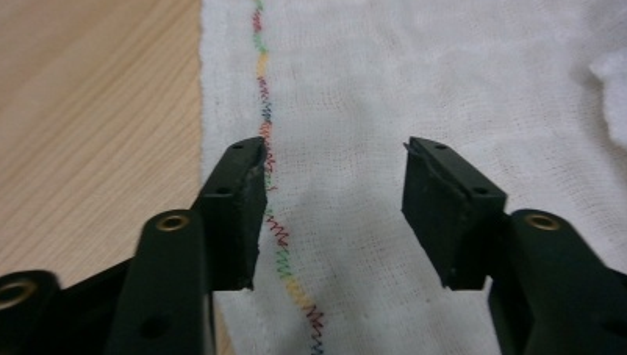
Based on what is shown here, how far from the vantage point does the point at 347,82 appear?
15.3cm

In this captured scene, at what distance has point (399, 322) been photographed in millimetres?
114

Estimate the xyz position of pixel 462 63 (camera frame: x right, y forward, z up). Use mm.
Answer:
(70, 159, 54)

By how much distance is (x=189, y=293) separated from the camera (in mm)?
54

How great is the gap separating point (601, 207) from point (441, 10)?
0.116 m

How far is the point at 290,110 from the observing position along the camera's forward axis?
146 millimetres

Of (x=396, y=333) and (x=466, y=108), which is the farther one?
(x=466, y=108)

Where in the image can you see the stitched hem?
[266,133]

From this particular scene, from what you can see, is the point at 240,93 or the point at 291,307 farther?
the point at 240,93

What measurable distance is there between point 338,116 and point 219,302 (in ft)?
0.284

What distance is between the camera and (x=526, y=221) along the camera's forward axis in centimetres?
7.0

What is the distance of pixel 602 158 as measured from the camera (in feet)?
0.465

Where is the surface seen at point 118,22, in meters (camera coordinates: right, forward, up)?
(-0.096, 0.163, 0.076)

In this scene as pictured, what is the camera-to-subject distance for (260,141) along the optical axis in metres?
0.104

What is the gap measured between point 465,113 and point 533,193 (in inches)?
1.68

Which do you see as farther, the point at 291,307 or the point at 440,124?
the point at 440,124

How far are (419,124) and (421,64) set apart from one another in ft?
0.107

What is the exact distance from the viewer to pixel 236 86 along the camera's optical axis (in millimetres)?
150
